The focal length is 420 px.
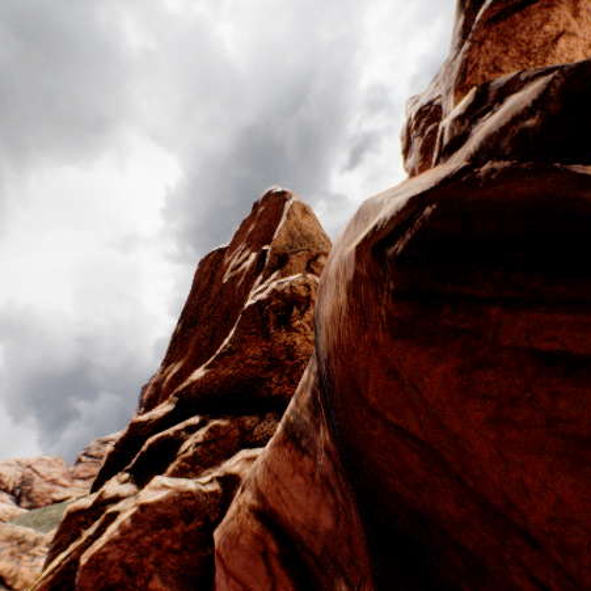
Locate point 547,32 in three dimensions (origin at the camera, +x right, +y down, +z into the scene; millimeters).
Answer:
(12950, -13388, 23106)

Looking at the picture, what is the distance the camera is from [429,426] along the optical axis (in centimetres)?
301

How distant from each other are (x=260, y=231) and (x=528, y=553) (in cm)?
2143

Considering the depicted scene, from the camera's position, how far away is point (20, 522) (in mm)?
68693

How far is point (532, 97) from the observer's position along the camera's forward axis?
6.76 metres

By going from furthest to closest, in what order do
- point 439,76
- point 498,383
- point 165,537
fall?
point 439,76 → point 165,537 → point 498,383

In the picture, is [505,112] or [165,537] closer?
[505,112]

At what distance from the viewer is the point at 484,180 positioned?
3316mm

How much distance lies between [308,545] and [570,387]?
4703mm

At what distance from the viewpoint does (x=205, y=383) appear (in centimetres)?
1544

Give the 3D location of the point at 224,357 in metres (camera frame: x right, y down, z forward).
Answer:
(-2.71, 2.42, 15.86)

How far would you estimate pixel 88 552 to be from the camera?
369 inches

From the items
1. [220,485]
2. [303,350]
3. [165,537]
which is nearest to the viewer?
[165,537]

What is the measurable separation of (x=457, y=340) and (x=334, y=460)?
296cm

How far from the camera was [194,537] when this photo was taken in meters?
10.1

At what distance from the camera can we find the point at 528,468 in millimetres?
2206

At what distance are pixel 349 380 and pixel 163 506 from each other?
8395 millimetres

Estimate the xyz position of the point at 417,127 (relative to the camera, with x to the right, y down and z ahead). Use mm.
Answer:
(9302, -12591, 33498)

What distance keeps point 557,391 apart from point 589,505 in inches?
23.0

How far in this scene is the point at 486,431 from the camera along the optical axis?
2428mm

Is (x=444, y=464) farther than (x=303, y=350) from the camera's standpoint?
No

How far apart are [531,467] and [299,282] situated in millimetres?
14232

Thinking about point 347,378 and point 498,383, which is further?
point 347,378
